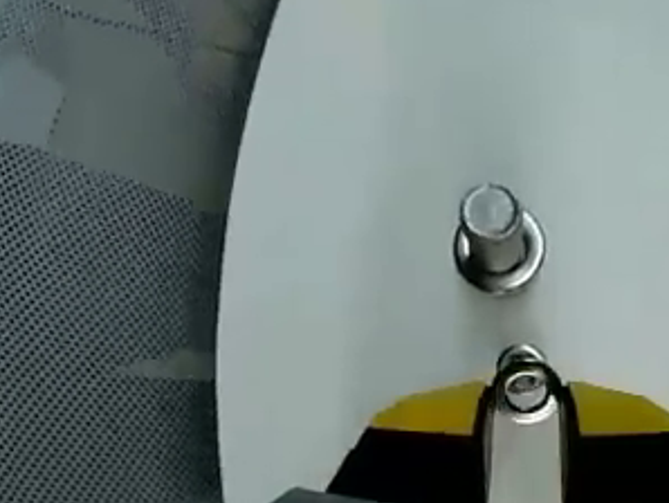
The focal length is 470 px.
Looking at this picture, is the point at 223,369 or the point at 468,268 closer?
the point at 468,268

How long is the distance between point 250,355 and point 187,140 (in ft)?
0.42

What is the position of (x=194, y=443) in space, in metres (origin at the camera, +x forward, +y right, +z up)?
(0.252, -0.089, -0.110)

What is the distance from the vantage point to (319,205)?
228 mm

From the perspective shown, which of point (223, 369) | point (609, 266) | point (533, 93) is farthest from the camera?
point (223, 369)

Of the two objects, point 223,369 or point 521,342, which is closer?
point 521,342

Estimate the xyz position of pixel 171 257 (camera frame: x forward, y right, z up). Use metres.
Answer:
(0.260, -0.094, -0.006)

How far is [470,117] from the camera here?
0.21 metres

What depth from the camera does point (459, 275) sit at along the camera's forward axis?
0.20 meters

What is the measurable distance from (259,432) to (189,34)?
22.2cm

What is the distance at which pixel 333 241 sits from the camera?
0.22 meters

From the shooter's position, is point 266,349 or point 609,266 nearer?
point 609,266

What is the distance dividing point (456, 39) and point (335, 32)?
0.235ft

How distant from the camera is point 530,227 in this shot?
0.572 feet

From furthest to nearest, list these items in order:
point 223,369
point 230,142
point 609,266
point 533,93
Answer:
1. point 230,142
2. point 223,369
3. point 533,93
4. point 609,266

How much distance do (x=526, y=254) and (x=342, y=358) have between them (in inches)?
3.63

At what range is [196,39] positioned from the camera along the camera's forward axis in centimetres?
26.7

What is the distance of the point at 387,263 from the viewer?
0.21 metres

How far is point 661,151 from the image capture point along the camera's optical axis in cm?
17.5

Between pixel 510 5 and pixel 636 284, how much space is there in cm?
16.2

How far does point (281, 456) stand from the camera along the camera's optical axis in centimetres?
21.0

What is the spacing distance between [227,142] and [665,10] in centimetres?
27.2

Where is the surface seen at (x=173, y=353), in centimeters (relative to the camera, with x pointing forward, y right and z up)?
(25.5, -9.4, -5.8)
